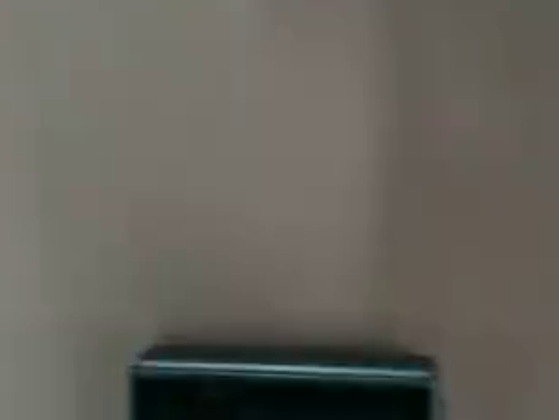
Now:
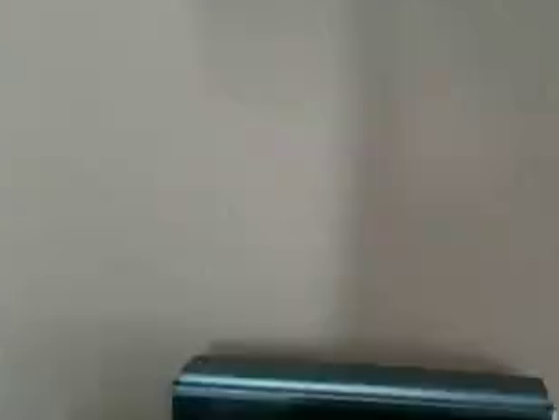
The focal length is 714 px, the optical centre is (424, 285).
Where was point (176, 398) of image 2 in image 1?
[140, 381]
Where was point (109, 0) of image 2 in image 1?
[69, 62]
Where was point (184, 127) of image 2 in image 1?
[133, 162]
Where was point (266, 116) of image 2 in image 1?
[200, 151]
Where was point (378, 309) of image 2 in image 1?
[297, 305]
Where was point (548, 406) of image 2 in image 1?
[429, 377]
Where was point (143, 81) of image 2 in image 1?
[99, 126]
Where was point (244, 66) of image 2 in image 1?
[180, 112]
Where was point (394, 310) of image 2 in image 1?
[310, 306]
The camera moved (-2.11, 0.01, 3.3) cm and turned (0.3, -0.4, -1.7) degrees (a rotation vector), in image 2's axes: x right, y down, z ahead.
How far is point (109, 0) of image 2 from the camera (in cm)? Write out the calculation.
In image 1: (69, 62)
Lens distortion: small
Corrected for the turn = (69, 62) rotated by (-0.3, 0.4, 1.7) degrees = (82, 57)
Shift in y = 57 - 0 = 57 px
Pixels from centre = 57 - 285 = -228 px
Depth = (focal length · move down - pixels from centre · move ahead) / shift = (714 · 0.01 - (-228) · 3.3) / 57 = (7.14 - (-752.4)) / 57 = 759.54 / 57 = 13.3 cm
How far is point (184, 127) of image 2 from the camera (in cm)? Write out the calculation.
In image 1: (133, 162)
Lens distortion: small
Corrected for the turn = (133, 162) rotated by (-0.3, 0.4, 1.7) degrees = (143, 158)
Shift in x = 143 - 184 = -41 px
Pixels from centre = 143 - 424 = -281 px
Depth = (focal length · move right - pixels from centre · move ahead) / shift = (714 · (-2.11) - (-281) · 3.3) / (-41) = (-1506.54 - (-927.3)) / (-41) = -579.24 / (-41) = 14.1 cm
